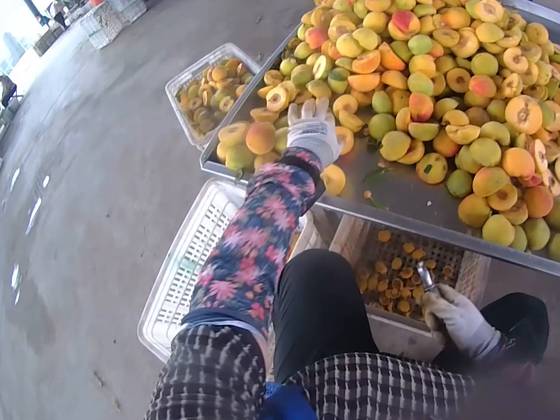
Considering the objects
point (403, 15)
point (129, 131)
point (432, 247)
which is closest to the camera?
point (403, 15)

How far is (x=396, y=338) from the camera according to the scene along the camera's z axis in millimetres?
746

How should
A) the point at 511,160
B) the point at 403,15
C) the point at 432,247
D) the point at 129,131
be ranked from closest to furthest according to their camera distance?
the point at 511,160 < the point at 403,15 < the point at 432,247 < the point at 129,131

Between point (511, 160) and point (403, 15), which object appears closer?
point (511, 160)

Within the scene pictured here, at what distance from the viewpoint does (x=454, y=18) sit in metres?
0.507

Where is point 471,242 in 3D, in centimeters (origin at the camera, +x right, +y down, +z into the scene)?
(29.8, 5.2, 39.4)

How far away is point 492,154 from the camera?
0.405 meters

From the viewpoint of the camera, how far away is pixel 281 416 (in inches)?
8.79

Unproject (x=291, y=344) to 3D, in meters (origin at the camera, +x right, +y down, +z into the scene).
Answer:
(0.011, 0.226, 0.466)

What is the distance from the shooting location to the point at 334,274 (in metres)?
0.459

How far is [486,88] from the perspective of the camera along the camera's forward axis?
46.0 centimetres

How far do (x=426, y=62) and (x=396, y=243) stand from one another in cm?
55.3

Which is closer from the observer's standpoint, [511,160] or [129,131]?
[511,160]

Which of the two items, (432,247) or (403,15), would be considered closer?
(403,15)

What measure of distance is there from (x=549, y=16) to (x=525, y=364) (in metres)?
1.314

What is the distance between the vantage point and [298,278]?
18.90 inches

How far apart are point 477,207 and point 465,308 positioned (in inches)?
7.88

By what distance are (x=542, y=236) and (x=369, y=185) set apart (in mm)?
362

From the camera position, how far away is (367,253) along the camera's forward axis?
0.895 metres

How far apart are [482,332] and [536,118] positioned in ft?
1.353

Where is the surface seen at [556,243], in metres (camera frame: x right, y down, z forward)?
(0.499, 0.061, 0.365)

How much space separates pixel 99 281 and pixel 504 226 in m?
1.479

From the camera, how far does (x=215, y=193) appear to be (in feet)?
2.901
